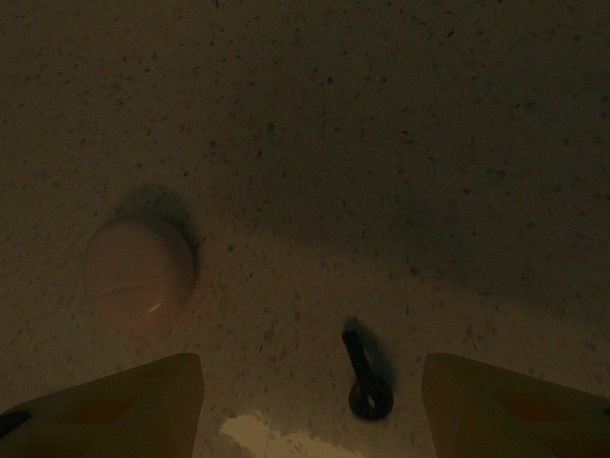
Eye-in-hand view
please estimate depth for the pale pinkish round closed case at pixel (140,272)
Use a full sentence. Along the camera's viewing axis, the pale pinkish round closed case at pixel (140,272) is 5.7 in out.
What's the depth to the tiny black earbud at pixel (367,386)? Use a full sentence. Relative to the camera, the tiny black earbud at pixel (367,386) sits at a depth of 5.1 in.
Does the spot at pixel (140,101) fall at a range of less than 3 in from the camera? nope
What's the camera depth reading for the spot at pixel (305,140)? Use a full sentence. The estimated depth of the spot at pixel (305,140) from the camera is 5.8 in.
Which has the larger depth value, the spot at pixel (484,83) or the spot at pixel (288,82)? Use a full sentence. Ranking the spot at pixel (484,83) and the spot at pixel (288,82) by depth, the farther comes out as the spot at pixel (288,82).
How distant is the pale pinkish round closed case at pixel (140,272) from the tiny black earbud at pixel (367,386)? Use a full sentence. From the tiny black earbud at pixel (367,386) to the pale pinkish round closed case at pixel (140,272) it is 3.8 in.
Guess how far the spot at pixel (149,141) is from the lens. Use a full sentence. The distance between the lens and the spot at pixel (149,141) is 6.7 in.
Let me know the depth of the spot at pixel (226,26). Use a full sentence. Looking through the camera, the spot at pixel (226,26) is about 6.2 in away.
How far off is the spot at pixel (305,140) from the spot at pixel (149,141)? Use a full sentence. The vector from the spot at pixel (149,141) to the spot at pixel (305,140) has a length of 2.9 in.
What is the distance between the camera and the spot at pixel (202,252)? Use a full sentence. In camera coordinates, the spot at pixel (202,252) has a depth of 6.3 in.
